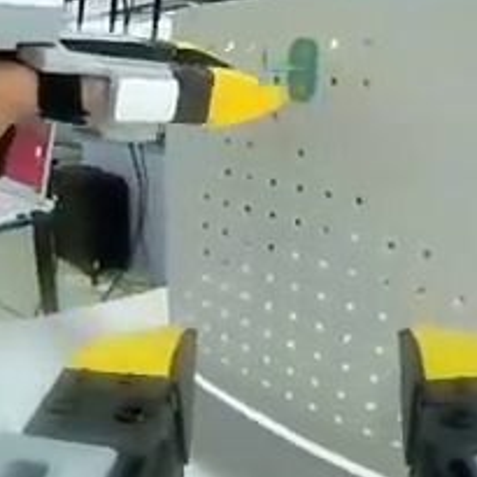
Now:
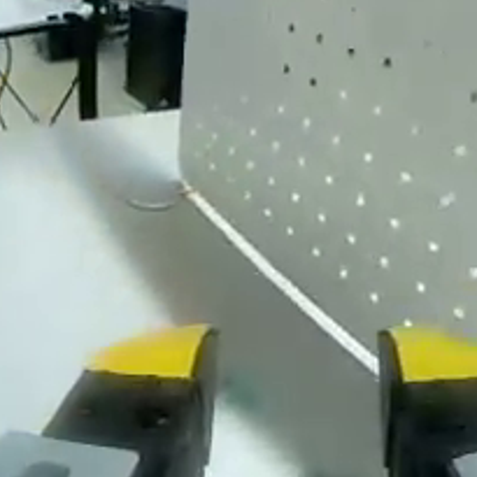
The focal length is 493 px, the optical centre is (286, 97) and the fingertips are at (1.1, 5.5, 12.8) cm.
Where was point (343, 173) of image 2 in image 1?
[328, 323]
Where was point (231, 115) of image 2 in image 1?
[221, 285]
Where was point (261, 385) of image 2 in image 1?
out of view
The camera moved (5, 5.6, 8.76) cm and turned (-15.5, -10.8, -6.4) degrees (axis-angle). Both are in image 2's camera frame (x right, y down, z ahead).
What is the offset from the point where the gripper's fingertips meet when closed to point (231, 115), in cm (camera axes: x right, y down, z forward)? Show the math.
Match in image 1: (221, 285)
Lens distortion: too large to triangulate
Estimated depth ≈ 36.0 cm
Right of the camera = (x - centre x) × depth / focal length = (231 - 286) × 36.0 / 493 = -4.0 cm
Down from the camera = (y - centre y) × depth / focal length = (115 - 97) × 36.0 / 493 = 1.3 cm
Offset = (right, down, depth) - fingertips = (-4.0, 1.3, 36.0) - (1.1, 5.5, 12.8) = (-5.1, -4.2, 23.2) cm
Between the fingers? no
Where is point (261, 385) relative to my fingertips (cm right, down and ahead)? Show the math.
Match in image 1: out of view, so can't triangulate
Estimated depth ≈ 24.3 cm
Right of the camera ≈ -1.4 cm
Down from the camera ≈ 16.2 cm
Offset = (right, down, depth) - fingertips = (-1.4, 16.2, 24.3) - (1.1, 5.5, 12.8) = (-2.5, 10.7, 11.5) cm
Between the fingers? no
